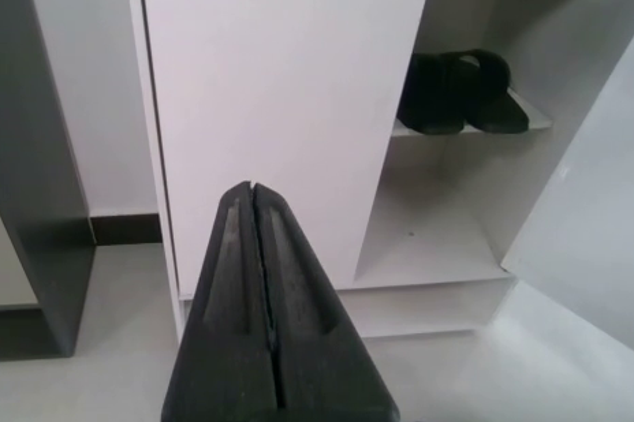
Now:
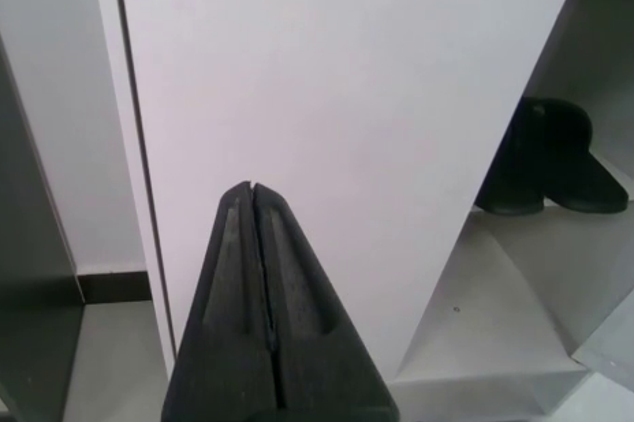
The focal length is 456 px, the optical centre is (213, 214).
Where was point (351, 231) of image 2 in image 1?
[307, 135]
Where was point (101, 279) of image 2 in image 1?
[112, 221]
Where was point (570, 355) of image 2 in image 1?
[499, 264]
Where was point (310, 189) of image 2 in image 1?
[273, 96]
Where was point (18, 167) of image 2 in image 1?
[46, 109]
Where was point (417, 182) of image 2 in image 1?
[352, 93]
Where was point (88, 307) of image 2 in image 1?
[98, 249]
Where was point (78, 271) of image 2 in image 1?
[91, 213]
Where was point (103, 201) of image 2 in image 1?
[114, 147]
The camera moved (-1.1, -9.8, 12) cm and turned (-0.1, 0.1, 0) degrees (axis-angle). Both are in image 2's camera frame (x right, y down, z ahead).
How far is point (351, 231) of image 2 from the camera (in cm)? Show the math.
Same point in image 1: (307, 135)
Lens distortion: small
Corrected for the turn = (307, 135) rotated by (0.1, -0.1, 0) degrees = (306, 134)
Parallax in y = 134 − 231 = -97 px
Pixels from centre = 134 − 214 = -80 px
Depth = (focal length × move down − pixels from centre × move ahead) ÷ parallax = (456 × (-9.8) − (-80) × 12) ÷ (-97) = (-4468.8 − (-960)) ÷ (-97) = -3508.8 ÷ (-97) = 36.2 cm
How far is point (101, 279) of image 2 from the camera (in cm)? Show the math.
Same point in image 1: (112, 221)
Lens distortion: small
Corrected for the turn = (112, 221) rotated by (0.1, -0.1, 0) degrees = (111, 220)
Parallax in y = 220 − 279 = -59 px
Pixels from centre = 220 − 214 = 6 px
Depth = (focal length × move down − pixels from centre × move ahead) ÷ parallax = (456 × (-9.8) − 6 × 12) ÷ (-59) = (-4468.8 − 72) ÷ (-59) = -4540.8 ÷ (-59) = 77.0 cm
